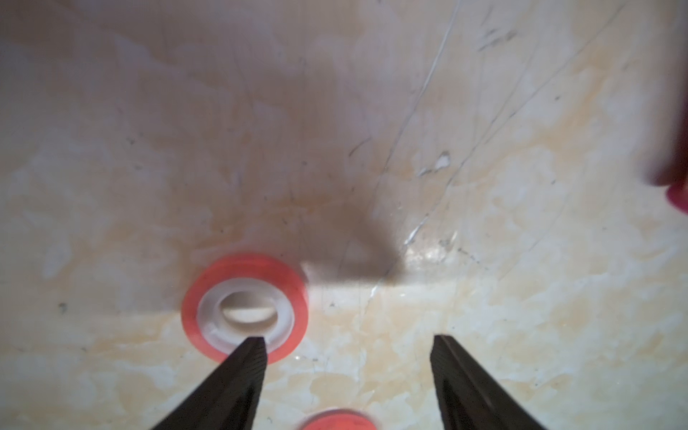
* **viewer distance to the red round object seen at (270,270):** 10.0 cm
